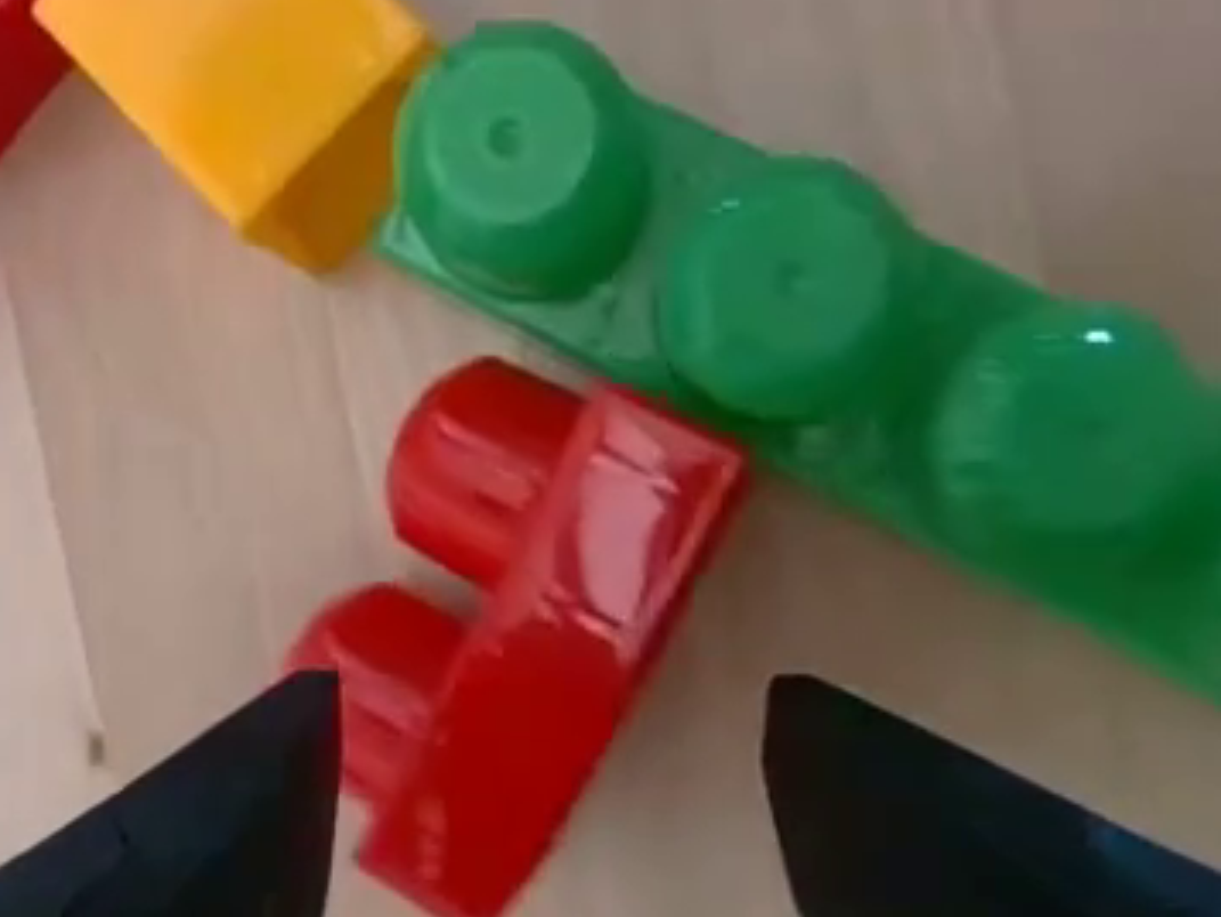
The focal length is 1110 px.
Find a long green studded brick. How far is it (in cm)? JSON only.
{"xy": [983, 408], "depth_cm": 10.8}
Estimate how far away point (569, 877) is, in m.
0.154
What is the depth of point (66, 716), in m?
0.166
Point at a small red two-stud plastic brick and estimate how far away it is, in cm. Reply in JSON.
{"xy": [566, 497], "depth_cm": 11.8}
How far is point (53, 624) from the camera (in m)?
0.165
